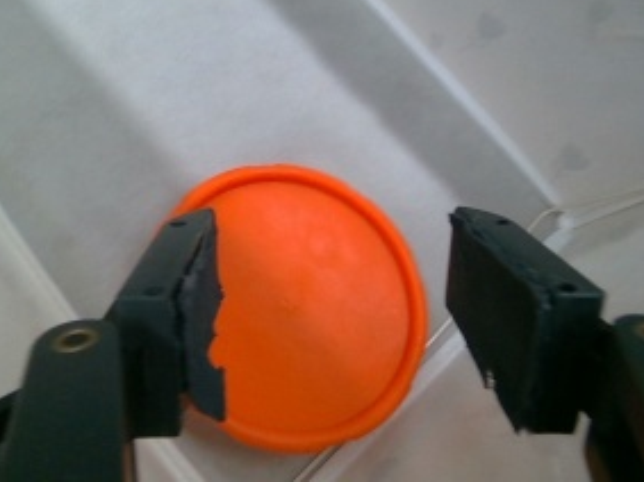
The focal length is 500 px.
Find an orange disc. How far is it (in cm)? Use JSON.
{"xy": [322, 321], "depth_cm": 25.3}
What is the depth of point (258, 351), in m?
0.242
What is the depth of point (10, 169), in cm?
27.0
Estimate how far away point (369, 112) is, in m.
0.313
